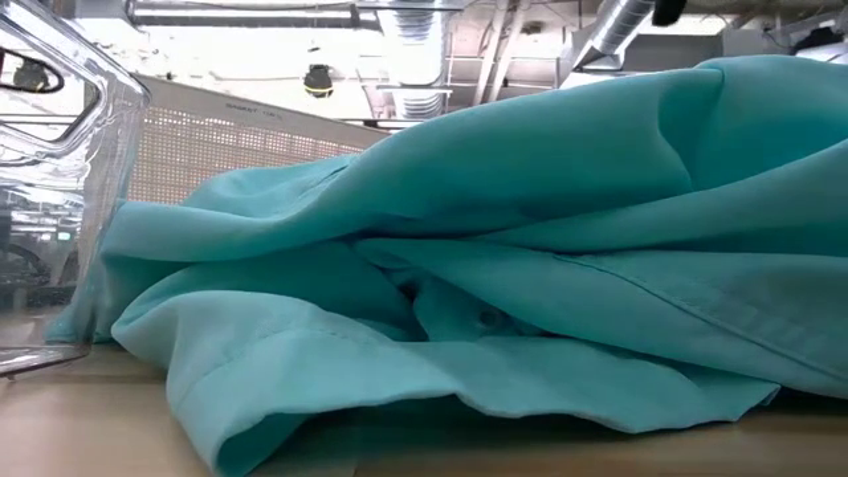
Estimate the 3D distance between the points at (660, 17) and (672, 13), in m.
0.012
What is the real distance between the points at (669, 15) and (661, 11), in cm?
1.0
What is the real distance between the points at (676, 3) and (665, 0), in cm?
1.1
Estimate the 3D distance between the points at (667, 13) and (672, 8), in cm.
0.7
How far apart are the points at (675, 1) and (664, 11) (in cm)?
1.3
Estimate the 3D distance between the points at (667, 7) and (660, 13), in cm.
0.9
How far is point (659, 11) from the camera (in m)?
0.469
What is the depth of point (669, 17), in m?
0.471
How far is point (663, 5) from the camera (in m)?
0.463
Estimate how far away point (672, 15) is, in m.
0.468
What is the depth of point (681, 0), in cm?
45.5
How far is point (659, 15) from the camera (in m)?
0.473
